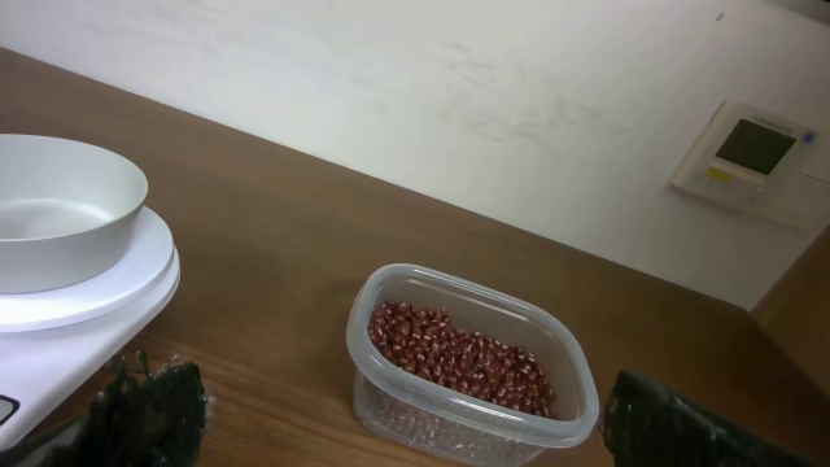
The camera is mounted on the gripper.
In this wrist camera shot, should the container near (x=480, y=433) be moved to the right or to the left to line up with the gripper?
left
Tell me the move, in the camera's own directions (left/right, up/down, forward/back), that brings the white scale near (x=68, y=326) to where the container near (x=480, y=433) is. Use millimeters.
238 mm right / 64 mm down / 6 mm forward
